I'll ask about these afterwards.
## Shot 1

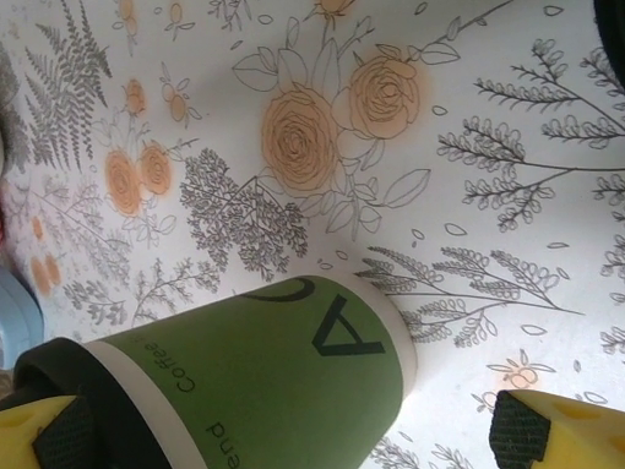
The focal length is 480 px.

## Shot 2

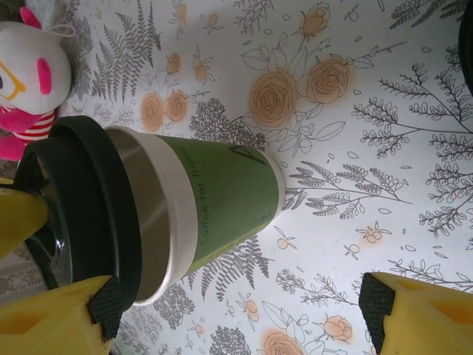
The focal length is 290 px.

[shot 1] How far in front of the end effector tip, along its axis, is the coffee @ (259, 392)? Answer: about 2.0 cm
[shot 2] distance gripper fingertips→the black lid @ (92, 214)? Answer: about 5.7 cm
